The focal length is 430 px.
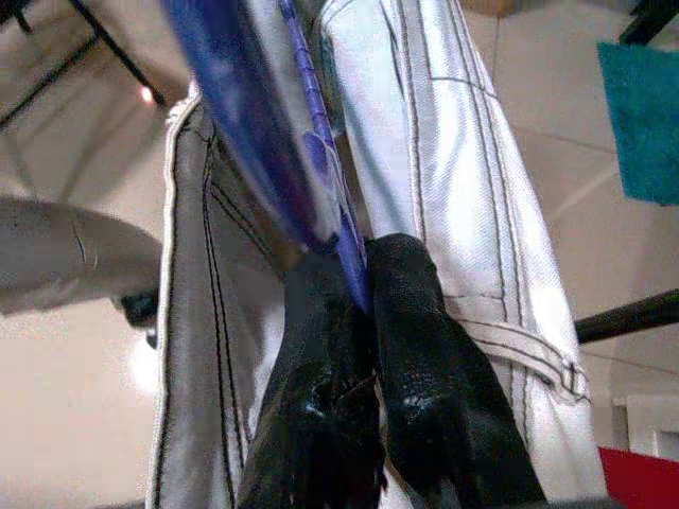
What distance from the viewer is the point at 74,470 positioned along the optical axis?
2.627 ft

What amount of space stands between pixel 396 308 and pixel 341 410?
0.059 ft

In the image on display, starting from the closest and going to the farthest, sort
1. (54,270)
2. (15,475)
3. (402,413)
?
(402,413), (54,270), (15,475)

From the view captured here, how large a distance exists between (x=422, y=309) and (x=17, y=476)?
1.037 meters

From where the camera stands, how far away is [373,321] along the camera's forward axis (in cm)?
7.3

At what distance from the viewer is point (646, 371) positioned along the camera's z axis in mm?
900

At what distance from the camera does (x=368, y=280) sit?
7.9 centimetres

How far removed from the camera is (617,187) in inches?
41.03

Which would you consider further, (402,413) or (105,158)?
(105,158)

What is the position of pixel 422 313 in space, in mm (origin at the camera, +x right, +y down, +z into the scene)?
(13, 10, 68)

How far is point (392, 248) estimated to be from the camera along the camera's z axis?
83 mm

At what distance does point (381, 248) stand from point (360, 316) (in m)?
0.016

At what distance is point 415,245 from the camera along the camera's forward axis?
0.085 m

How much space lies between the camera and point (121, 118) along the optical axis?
0.996m

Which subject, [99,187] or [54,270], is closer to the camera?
[54,270]

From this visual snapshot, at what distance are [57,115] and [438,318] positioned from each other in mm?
1193

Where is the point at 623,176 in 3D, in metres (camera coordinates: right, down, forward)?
(0.701, -0.186, 1.053)
